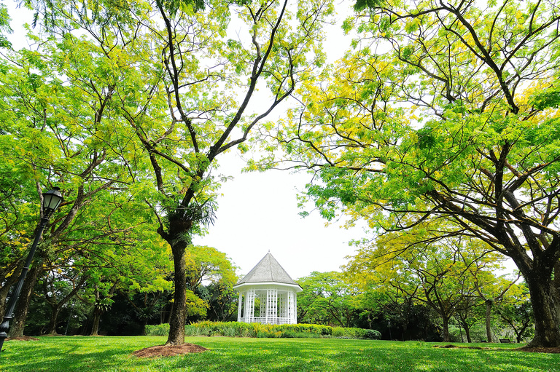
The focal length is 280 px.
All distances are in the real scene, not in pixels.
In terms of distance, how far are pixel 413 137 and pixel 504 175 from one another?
313 inches

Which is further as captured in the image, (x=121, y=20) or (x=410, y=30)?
(x=410, y=30)

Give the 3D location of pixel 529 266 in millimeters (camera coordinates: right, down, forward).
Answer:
(7697, 2499, 8698)

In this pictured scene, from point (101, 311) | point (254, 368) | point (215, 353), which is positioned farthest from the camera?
point (101, 311)

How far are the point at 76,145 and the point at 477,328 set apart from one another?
4475 centimetres

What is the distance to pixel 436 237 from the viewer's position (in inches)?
399

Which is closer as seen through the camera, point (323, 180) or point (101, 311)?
point (323, 180)

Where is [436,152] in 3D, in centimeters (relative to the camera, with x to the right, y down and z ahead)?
(336, -72, 609)

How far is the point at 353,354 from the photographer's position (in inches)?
281

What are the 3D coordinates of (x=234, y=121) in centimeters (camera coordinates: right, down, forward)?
(-140, -198, 864)

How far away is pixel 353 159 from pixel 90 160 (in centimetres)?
1075

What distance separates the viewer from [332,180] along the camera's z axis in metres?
8.12

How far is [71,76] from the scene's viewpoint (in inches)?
313

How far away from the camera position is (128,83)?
7460 mm

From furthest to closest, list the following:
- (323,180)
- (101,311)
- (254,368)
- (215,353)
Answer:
(101,311), (323,180), (215,353), (254,368)

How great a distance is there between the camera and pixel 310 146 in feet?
33.9

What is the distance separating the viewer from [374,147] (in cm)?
841

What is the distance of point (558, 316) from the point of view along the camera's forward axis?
9.15m

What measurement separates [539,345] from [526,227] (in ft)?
11.5

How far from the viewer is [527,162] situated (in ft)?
23.5

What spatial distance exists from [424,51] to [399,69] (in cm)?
84

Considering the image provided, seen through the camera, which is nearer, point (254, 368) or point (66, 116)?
point (254, 368)

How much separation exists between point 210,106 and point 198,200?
4.06 m
